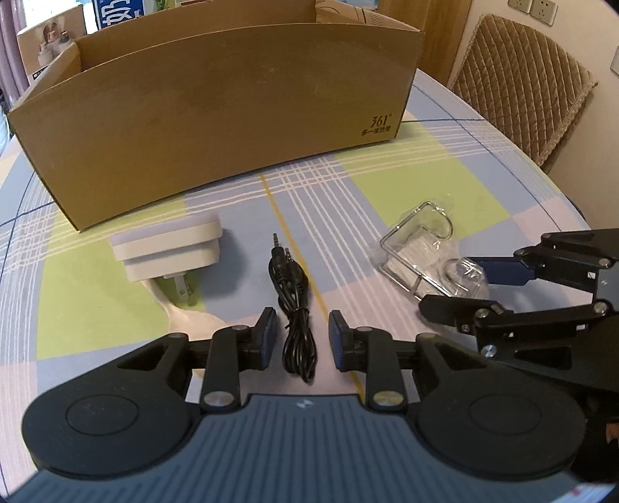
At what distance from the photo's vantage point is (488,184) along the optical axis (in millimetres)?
270

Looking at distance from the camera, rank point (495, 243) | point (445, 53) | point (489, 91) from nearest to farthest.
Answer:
point (495, 243) < point (489, 91) < point (445, 53)

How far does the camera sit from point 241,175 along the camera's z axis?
24.8 centimetres

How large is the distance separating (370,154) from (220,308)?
0.679ft

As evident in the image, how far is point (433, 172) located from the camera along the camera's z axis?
0.271 meters

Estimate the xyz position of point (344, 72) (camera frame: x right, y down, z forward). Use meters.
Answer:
(0.031, -0.139, 0.199)

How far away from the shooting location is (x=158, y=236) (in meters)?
0.134

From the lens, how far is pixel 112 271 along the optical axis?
181 mm

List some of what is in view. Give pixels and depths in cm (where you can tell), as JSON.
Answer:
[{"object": "open brown cardboard box", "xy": [216, 128], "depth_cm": 19.4}, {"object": "padded chair", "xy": [522, 85], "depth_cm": 54.5}, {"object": "white plug adapter", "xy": [166, 248], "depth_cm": 13.6}, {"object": "black audio cable", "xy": [296, 310]}]

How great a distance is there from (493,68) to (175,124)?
0.910 meters

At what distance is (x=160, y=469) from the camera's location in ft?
0.116

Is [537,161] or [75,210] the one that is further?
[537,161]

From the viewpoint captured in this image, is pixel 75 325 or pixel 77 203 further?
pixel 77 203

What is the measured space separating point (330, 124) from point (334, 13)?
0.621 feet

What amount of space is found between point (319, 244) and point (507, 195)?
0.232 m

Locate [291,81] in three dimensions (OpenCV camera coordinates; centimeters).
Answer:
(-0.9, -12.2, 18.8)

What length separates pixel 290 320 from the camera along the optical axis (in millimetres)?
161

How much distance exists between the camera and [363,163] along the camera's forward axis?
26.8 cm
